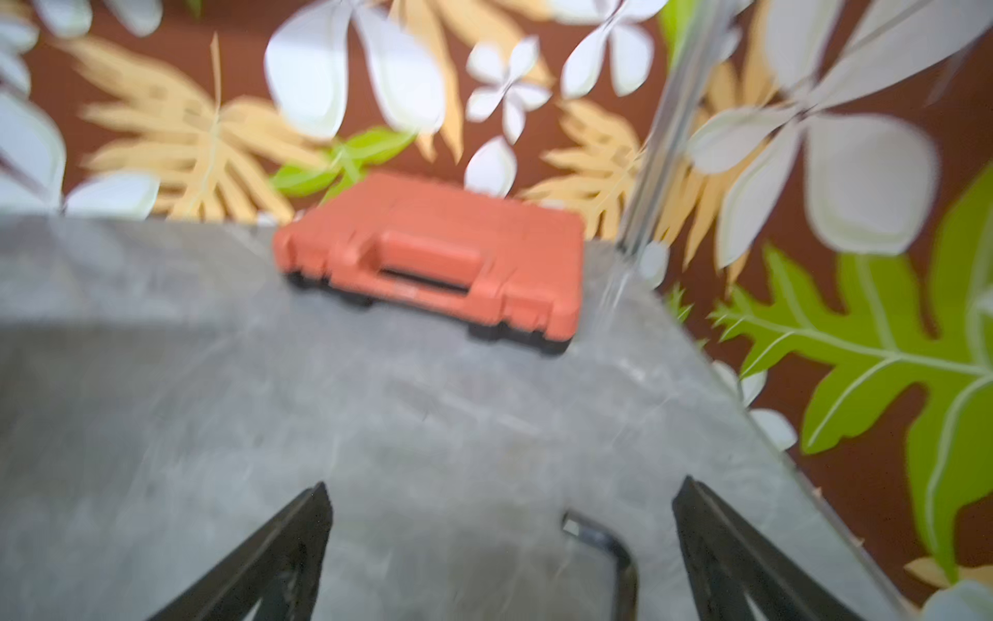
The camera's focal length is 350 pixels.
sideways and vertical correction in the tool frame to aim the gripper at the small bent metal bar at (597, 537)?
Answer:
2.2 in right, then 4.0 in down.
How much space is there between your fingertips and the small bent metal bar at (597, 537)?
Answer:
5.0 in.
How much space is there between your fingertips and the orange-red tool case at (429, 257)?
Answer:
9.3 in.
